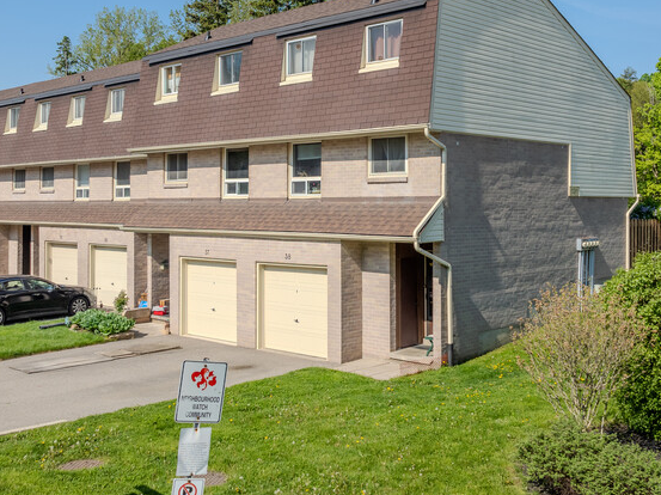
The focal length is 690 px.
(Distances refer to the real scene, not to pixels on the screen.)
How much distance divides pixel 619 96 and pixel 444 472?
18576mm

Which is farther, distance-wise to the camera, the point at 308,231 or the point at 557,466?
the point at 308,231

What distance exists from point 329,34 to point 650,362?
12.2 m

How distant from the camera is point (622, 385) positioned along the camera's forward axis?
10.1 m

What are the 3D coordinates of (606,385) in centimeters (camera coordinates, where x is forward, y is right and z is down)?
(1012, 405, 201)

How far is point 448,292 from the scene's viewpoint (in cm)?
1665

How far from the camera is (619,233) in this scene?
951 inches

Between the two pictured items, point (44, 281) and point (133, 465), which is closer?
point (133, 465)

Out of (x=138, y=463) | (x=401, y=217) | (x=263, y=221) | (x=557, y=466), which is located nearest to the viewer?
(x=557, y=466)

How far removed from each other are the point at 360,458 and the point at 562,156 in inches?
541

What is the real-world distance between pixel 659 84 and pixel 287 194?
114 feet

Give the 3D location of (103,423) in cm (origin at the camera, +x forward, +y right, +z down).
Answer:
(1277, -398, 307)

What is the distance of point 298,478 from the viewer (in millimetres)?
9829

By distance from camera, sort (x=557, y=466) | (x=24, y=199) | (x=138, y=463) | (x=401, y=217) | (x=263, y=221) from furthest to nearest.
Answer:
(x=24, y=199), (x=263, y=221), (x=401, y=217), (x=138, y=463), (x=557, y=466)

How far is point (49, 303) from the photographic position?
24787 millimetres

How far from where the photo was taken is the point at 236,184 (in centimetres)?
2182

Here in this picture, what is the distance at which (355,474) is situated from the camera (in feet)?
32.7

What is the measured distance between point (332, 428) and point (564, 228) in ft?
39.9

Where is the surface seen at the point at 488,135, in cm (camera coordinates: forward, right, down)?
(1789, 418, -296)

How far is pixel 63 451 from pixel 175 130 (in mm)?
13749

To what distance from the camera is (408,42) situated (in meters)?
16.6

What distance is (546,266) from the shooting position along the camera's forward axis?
20.3 metres
